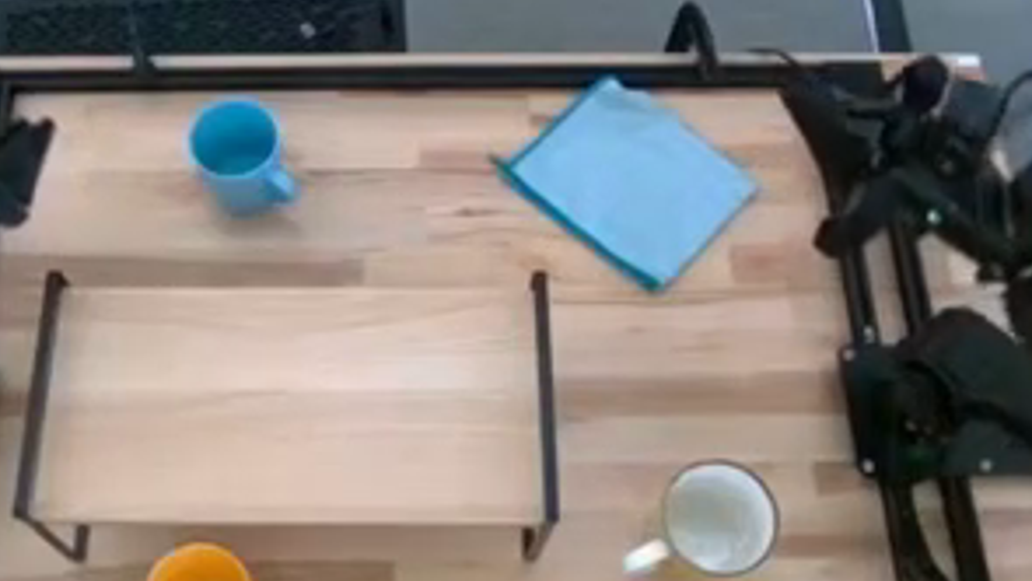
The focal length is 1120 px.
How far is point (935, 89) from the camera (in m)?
0.81
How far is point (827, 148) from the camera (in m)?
0.81
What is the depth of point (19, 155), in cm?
91.5
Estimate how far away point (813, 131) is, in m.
0.81
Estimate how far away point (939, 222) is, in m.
0.79
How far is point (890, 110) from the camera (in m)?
0.80
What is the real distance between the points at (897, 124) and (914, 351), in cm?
22.1
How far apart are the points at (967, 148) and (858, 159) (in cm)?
7.2
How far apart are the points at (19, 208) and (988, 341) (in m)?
0.78
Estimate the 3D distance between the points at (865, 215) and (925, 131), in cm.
10.2
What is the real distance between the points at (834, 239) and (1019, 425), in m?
0.28
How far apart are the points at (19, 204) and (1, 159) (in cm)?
5.4
